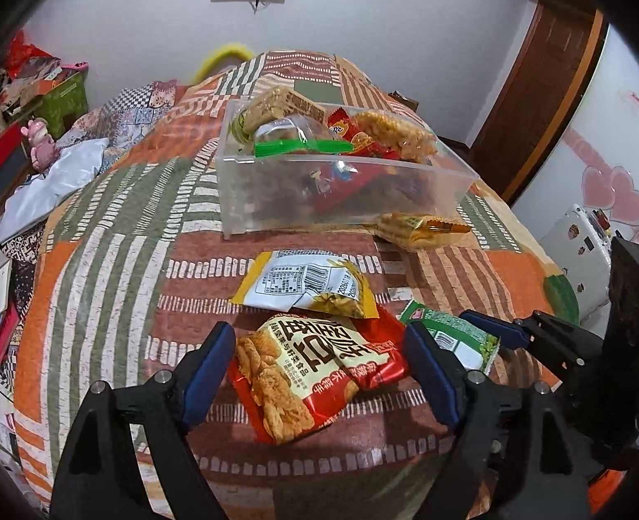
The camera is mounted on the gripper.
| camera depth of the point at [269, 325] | 128mm |
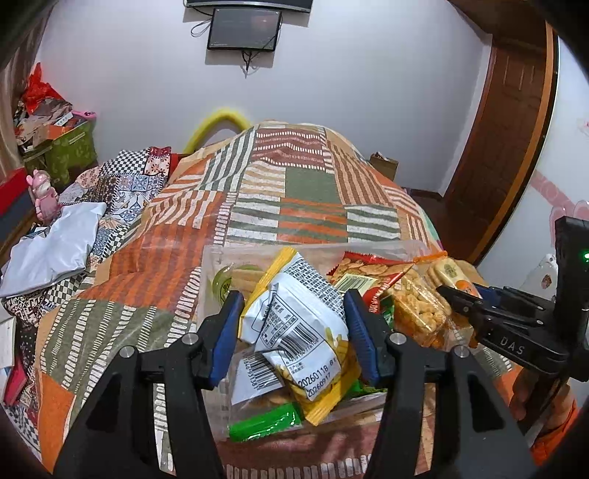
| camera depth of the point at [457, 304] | 142mm |
